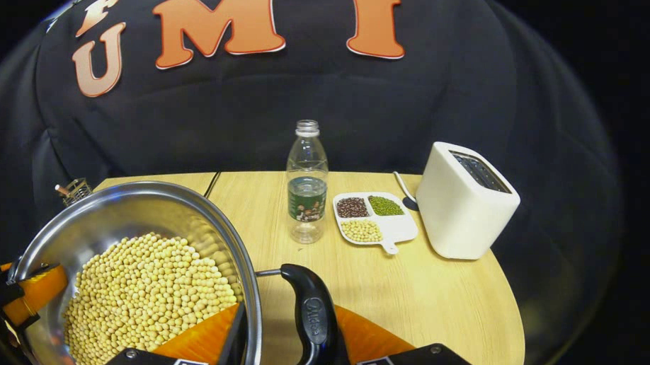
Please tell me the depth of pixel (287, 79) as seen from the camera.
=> 49.6 cm
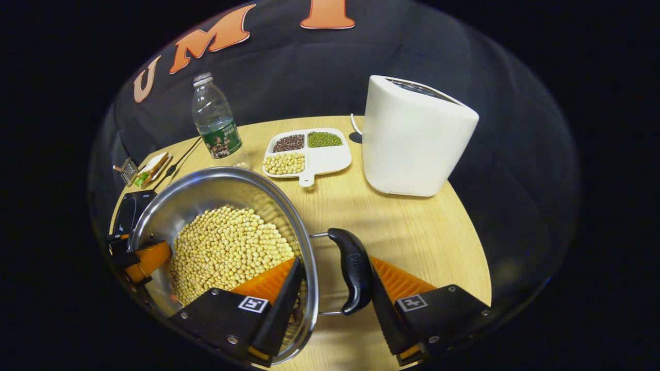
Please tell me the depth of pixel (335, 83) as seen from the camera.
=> 39.2 cm
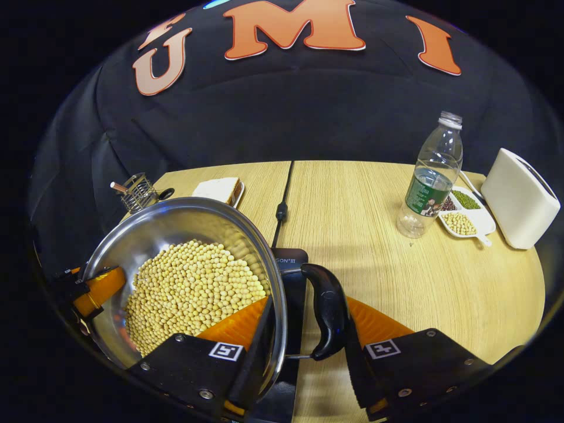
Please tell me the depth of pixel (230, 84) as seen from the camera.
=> 36.3 cm
